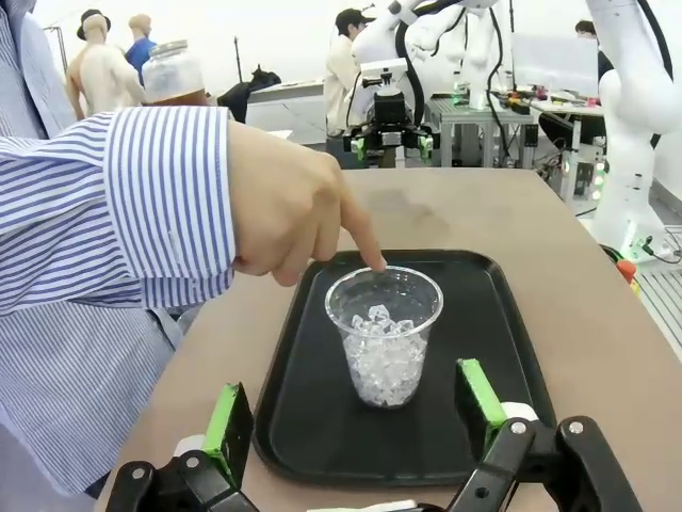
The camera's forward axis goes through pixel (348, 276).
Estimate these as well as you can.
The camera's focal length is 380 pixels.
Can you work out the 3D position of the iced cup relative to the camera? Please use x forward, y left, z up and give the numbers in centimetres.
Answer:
(34.6, -3.2, -3.3)
